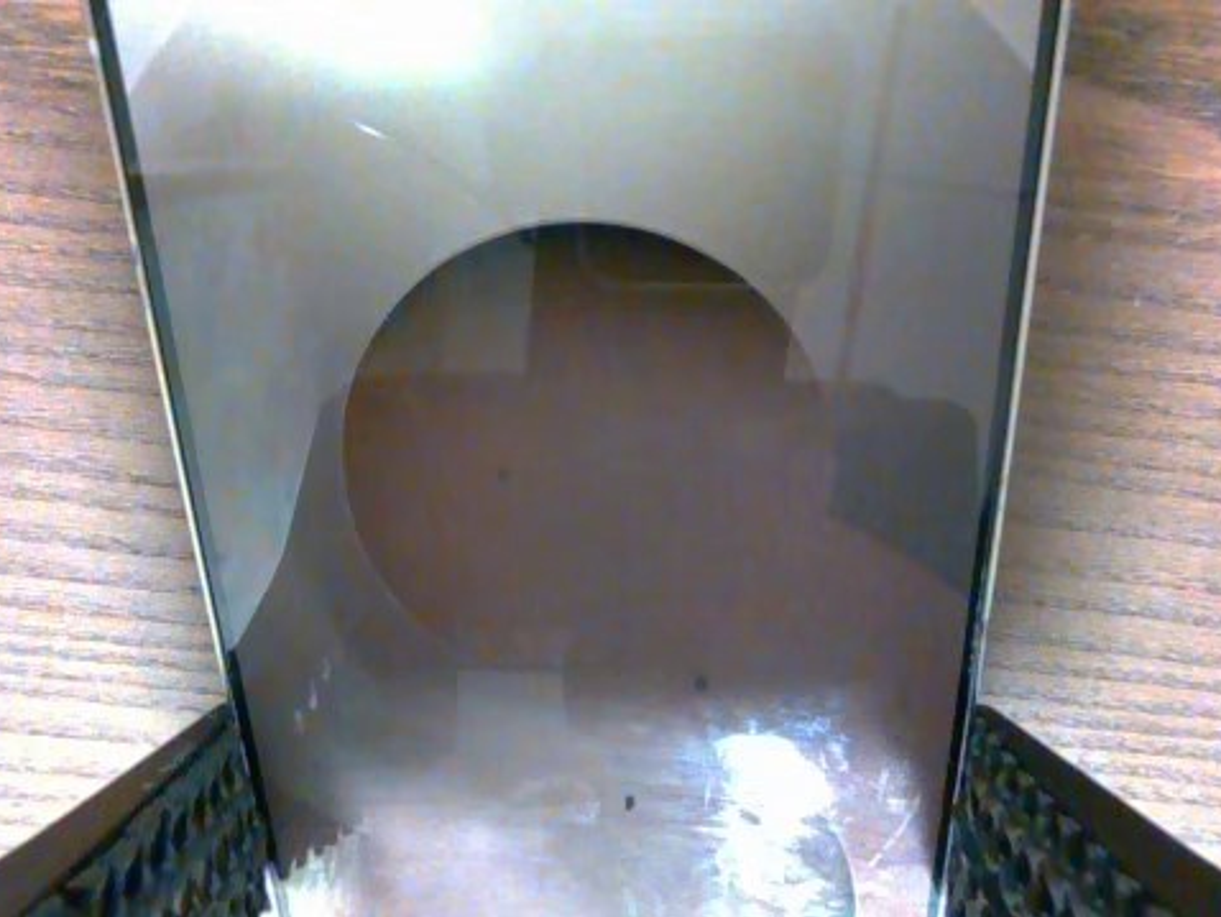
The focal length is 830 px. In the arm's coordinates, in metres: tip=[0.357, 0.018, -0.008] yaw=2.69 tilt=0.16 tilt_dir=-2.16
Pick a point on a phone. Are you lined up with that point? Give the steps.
Phone: at (588, 251)
Where the gripper would land: (619, 754)
Error right in the picture ~ -0.003 m
Error up in the picture ~ 0.056 m
Picture right, in the arm's axes = (cos(yaw), sin(yaw)) = (cos(2.69), sin(2.69)) = (-0.900, 0.436)
Picture up, in the arm's axes = (-sin(yaw), cos(yaw)) = (-0.436, -0.900)
Move = error right * picture right + error up * picture up = -0.003 * (-0.900, 0.436) + 0.056 * (-0.436, -0.900) = (-0.022, -0.052) m
Goal = tip + move = (0.357, 0.018) + (-0.022, -0.052) = (0.335, -0.034) m
Length of the move = sqrt((-0.022)**2 + (-0.052)**2) = 0.056 m
Lined up (within 0.02 m)? 0.056 >= 0.02, so no
